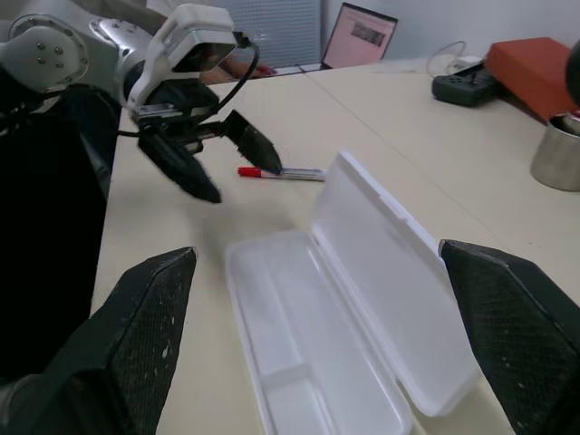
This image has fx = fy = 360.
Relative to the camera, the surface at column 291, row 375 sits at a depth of 24.8 centimeters.
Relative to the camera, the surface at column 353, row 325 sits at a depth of 27.7 centimeters.
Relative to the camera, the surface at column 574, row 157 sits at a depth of 40.9 centimeters.
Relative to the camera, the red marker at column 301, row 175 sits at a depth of 44.8 centimeters.
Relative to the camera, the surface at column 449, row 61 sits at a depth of 81.5 centimeters.
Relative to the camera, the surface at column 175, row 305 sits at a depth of 8.4 centimeters.
